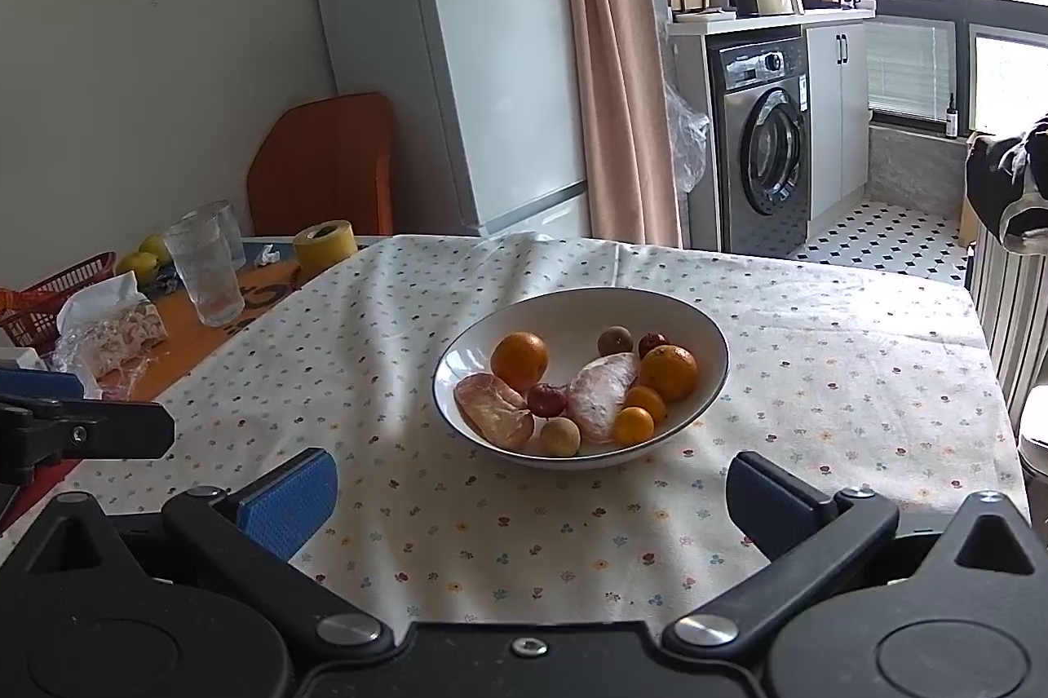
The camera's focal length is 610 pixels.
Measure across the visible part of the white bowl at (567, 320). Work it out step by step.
Physical size ~ 20.3 cm
Edges: (433, 394), (728, 364)
Apparent size = sqrt((728 - 433)**2 + (394 - 364)**2) = 297 px
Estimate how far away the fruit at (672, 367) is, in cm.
42.3
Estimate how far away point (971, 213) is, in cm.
190.5
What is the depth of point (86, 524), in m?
0.07
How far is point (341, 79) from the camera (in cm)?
144.8
